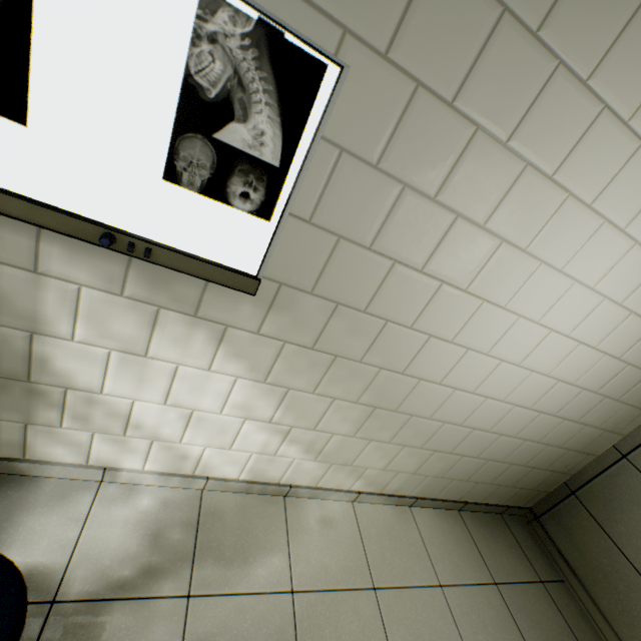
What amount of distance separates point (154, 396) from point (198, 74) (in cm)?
120

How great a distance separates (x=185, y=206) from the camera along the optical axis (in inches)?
36.2

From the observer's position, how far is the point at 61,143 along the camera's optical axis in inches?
31.2

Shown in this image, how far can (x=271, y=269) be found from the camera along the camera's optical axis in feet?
3.87

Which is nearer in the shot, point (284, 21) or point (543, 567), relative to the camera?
point (284, 21)

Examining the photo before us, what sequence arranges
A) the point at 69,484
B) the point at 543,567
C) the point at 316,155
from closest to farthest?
the point at 316,155
the point at 69,484
the point at 543,567

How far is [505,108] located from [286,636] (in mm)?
2278

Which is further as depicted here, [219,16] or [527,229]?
[527,229]

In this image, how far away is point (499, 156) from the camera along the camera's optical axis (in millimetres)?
1100

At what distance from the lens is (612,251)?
142 centimetres

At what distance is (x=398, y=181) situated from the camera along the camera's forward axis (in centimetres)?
108

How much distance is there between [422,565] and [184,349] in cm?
201

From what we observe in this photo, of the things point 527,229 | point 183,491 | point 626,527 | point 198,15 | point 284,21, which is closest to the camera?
point 198,15

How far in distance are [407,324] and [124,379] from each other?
4.02ft

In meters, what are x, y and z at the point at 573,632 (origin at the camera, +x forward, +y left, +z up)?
(2.13, -1.68, -2.08)

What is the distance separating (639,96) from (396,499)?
2.41 m

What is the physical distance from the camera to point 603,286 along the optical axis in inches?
60.0

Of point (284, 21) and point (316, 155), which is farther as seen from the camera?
point (316, 155)

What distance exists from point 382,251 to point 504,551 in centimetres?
262

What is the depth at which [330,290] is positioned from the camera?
1.27 meters

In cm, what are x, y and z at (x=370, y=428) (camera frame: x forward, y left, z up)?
(181, -28, -61)

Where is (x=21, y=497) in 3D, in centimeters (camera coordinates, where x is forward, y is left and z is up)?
(144, 134, -79)

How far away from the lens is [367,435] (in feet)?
6.02
